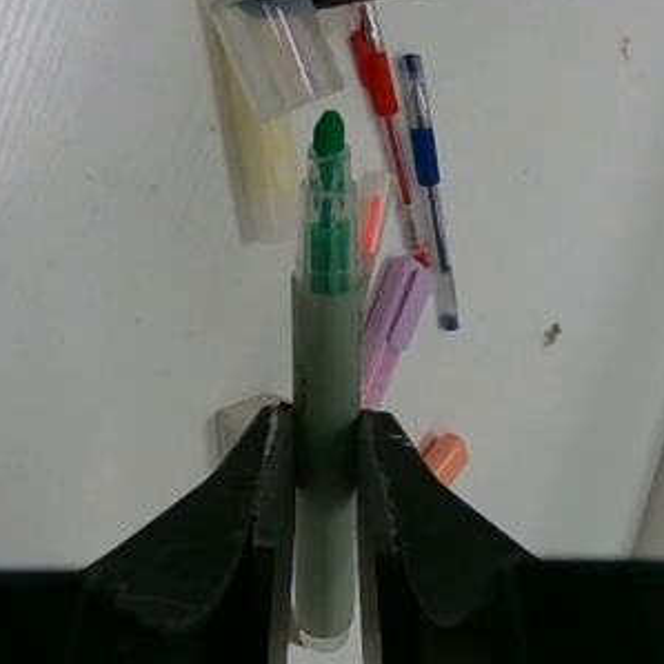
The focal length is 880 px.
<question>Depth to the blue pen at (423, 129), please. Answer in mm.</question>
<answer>423</answer>
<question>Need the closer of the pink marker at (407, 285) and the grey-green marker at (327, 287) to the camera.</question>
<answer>grey-green marker</answer>
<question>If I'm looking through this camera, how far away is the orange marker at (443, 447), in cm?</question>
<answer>47.4</answer>
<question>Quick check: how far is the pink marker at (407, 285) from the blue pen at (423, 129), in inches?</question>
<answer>3.0</answer>
